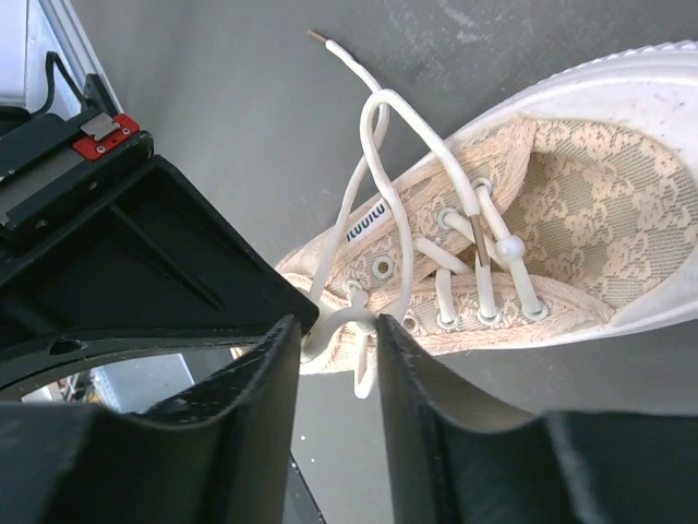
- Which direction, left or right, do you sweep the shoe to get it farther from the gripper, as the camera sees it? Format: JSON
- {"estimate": "right"}
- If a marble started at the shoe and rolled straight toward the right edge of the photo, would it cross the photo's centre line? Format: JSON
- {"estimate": "no"}
